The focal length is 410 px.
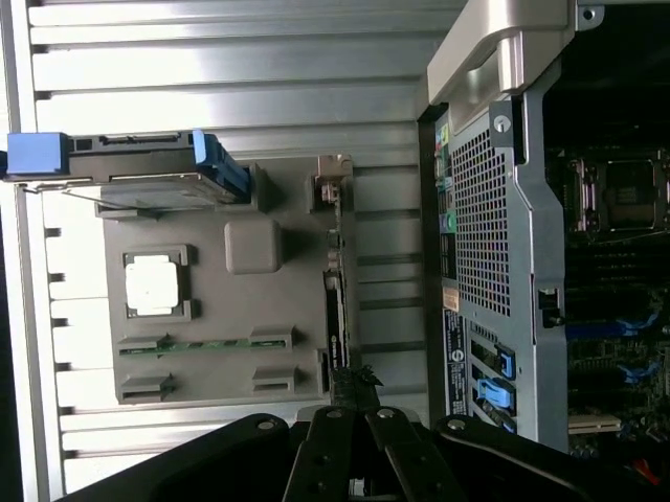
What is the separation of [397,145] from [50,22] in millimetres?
325

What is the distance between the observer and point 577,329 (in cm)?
35.5

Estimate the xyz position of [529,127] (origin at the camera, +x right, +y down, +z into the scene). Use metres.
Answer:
(0.102, -0.068, 0.215)

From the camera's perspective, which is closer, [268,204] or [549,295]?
[549,295]

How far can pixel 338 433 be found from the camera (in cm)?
9.6

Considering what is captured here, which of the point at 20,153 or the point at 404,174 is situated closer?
the point at 20,153

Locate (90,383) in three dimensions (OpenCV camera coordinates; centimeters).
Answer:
(-22.0, 11.5, 36.9)

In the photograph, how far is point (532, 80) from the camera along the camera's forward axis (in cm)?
20.3

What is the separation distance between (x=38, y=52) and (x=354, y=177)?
0.986 feet

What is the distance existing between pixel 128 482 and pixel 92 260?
0.34 meters

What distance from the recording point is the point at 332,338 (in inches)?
11.39

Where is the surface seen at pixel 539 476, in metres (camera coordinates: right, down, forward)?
(0.041, 0.044, 0.082)

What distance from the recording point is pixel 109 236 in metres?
0.35

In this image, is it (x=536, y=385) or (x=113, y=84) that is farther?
(x=113, y=84)

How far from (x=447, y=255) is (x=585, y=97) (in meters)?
0.18

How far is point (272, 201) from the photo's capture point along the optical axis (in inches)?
14.18

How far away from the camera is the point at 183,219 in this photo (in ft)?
1.17

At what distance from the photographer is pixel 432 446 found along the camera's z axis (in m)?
0.09

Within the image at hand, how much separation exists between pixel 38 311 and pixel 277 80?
298mm

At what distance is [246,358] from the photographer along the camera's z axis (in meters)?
0.36

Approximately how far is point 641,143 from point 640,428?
25.1 centimetres
